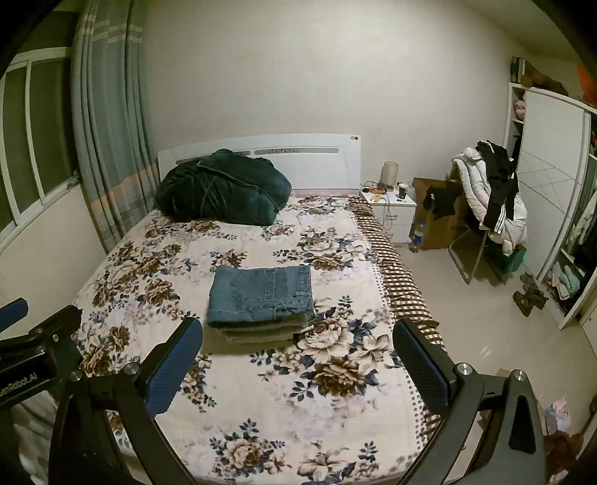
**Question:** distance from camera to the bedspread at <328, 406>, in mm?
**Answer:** About 536 mm

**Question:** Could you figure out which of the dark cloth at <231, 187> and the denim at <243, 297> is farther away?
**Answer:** The dark cloth

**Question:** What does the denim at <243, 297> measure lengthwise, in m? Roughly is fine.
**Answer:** About 0.30 m

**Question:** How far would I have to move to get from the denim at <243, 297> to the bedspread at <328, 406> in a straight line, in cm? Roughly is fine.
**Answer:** About 41 cm

